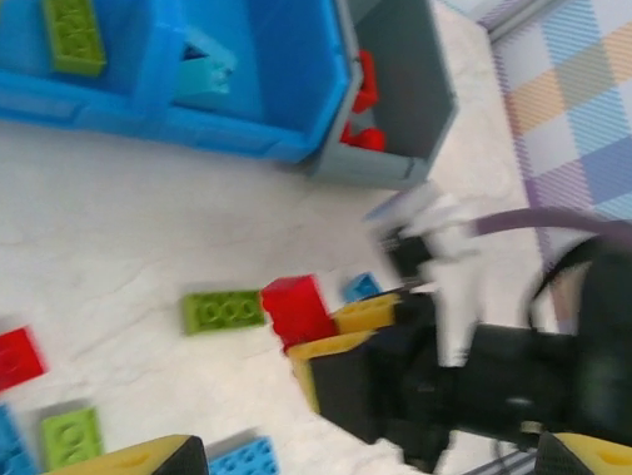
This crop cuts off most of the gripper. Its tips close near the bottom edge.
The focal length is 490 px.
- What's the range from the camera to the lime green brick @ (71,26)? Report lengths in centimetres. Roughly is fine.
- Around 36 cm.
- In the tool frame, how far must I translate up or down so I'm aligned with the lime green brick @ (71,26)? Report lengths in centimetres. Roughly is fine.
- 8 cm up.
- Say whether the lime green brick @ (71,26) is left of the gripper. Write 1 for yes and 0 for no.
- 1
